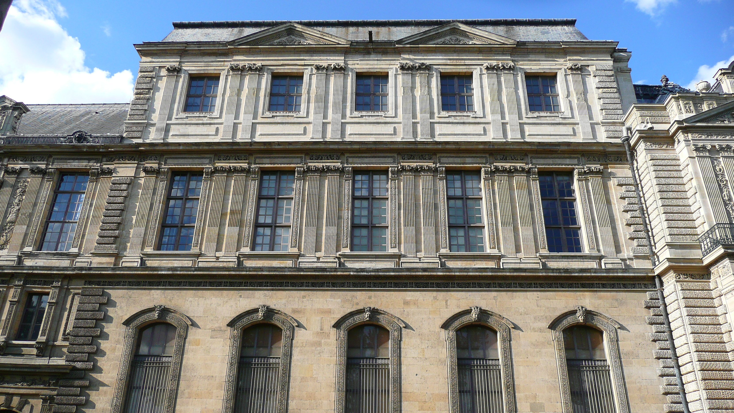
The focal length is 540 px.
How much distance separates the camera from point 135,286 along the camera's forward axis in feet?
54.4

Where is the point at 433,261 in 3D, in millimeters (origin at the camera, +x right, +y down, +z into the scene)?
(2046, 1718, 16750)

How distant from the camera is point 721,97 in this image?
17.8 meters

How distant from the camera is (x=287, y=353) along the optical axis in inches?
608

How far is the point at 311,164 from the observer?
1845 centimetres

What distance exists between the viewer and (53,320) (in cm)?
1627

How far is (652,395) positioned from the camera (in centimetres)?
1480

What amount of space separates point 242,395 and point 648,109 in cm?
1595

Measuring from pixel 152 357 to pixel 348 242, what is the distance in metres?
6.70

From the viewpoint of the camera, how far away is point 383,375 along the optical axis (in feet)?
50.4

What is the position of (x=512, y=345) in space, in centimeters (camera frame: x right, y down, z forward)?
(415, 398, 1546)

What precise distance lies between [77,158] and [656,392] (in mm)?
19901

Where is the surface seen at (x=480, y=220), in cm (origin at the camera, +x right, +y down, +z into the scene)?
(373, 45, 1773)

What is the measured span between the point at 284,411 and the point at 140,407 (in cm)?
413

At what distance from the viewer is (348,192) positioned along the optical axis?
18.0 metres

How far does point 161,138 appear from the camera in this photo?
1934 centimetres

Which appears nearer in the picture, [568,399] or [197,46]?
[568,399]

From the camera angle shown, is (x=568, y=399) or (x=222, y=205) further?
(x=222, y=205)

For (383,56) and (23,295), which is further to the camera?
(383,56)

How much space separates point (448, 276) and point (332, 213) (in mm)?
4266

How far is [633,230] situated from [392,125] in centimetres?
872
